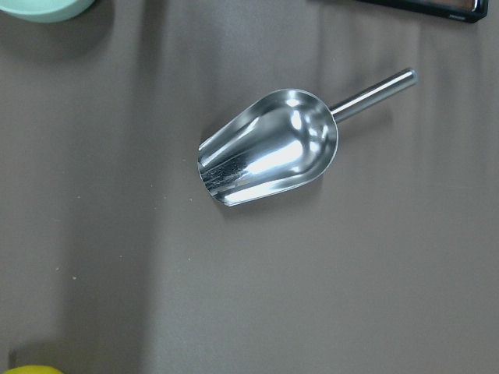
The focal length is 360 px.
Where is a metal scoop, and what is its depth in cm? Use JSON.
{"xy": [279, 144], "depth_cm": 36.7}
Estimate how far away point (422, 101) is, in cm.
42.0
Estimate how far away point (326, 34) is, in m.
0.41
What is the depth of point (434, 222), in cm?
41.6
